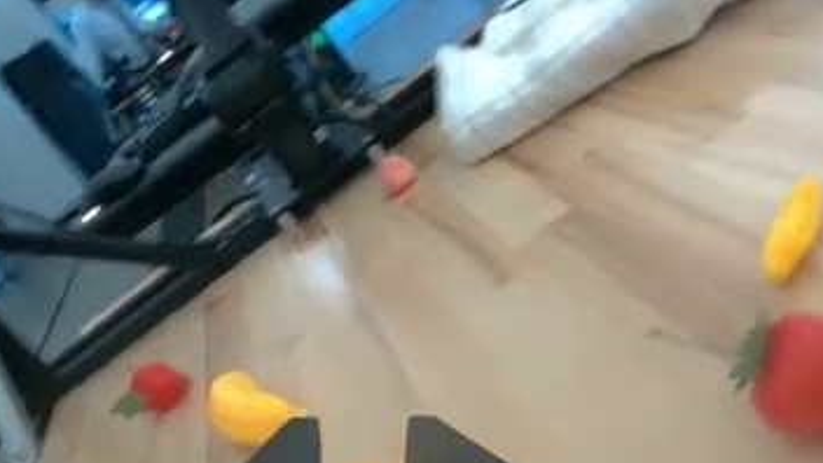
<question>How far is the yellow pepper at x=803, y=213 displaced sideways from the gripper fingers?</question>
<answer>7.7 inches to the right.</answer>
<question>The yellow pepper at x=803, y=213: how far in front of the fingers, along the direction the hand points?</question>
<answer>Roughly 8.2 inches.</answer>
